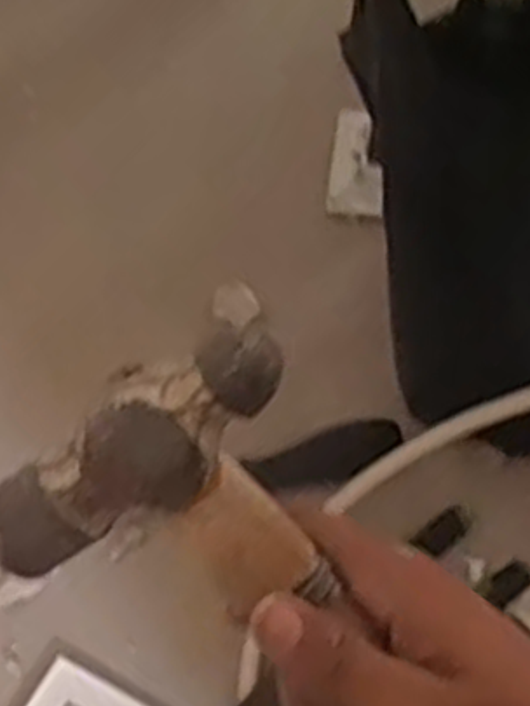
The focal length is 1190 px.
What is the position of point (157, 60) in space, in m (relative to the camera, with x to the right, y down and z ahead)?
(-0.077, -0.214, 0.881)

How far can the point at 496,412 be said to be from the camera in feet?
2.049

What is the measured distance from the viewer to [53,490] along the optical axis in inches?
14.69

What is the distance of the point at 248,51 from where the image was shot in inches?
34.29

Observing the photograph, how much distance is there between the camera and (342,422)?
74.1 centimetres

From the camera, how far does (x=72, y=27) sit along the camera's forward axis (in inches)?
34.36

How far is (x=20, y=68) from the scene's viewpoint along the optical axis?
880mm

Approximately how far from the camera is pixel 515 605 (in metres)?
0.651

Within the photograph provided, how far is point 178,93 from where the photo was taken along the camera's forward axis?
2.911ft

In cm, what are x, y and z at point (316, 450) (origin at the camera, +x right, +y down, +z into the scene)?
(3.1, 5.8, 70.9)

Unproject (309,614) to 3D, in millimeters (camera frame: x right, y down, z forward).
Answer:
(14, 83, 377)

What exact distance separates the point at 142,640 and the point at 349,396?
0.199 meters

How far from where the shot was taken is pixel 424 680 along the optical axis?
1.218 feet
